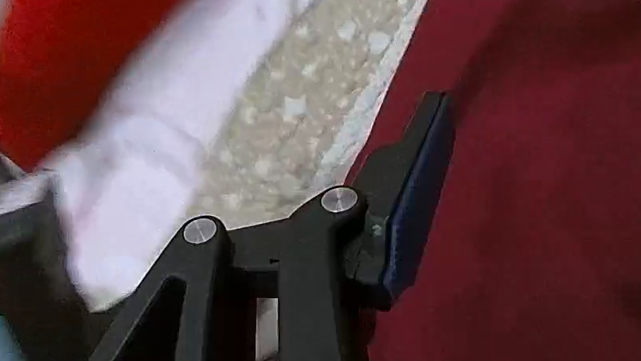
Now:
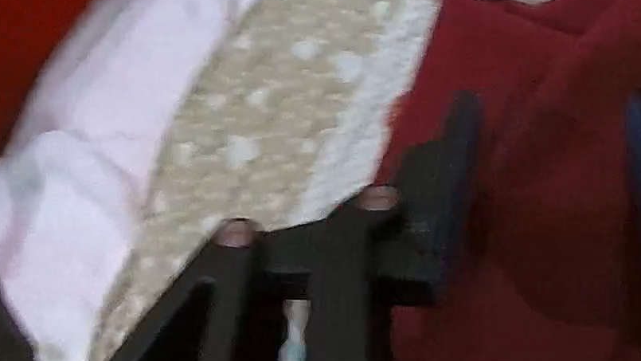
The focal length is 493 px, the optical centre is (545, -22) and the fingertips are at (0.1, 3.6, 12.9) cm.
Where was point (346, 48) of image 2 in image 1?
[378, 29]
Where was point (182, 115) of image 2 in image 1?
[249, 88]
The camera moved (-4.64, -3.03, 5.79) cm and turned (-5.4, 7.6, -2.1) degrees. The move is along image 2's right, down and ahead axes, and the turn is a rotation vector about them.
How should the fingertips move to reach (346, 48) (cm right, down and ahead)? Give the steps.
Match in image 1: (378, 29)
Lens distortion: noticeable, but triangulation still works here
Corrected for the turn = (378, 29) rotated by (5.4, -7.6, 2.1) degrees = (301, -24)
Shift in y = -24 - 48 = -72 px
Pixels from centre = -24 - (-22) = -2 px
Depth = (focal length * move down - pixels from centre * move ahead) / shift = (493 * (-3.03) - (-2) * 5.79) / (-72) = (-1493.79 - (-11.58)) / (-72) = -1482.21 / (-72) = 20.6 cm
Right of the camera: about -8.9 cm
Down from the camera: about 3.1 cm
From the fingertips = (right, down, depth) - fingertips = (-8.9, 3.1, 20.6) - (0.1, 3.6, 12.9) = (-9.0, -0.5, 7.7) cm
Between the fingers? no
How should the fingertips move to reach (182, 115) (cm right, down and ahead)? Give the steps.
Match in image 1: (249, 88)
Lens distortion: too large to triangulate
Depth by eye: about 18.9 cm
Right of the camera: about -18.1 cm
Down from the camera: about 6.9 cm
From the fingertips = (right, down, depth) - fingertips = (-18.1, 6.9, 18.9) - (0.1, 3.6, 12.9) = (-18.2, 3.3, 6.0) cm
Between the fingers? no
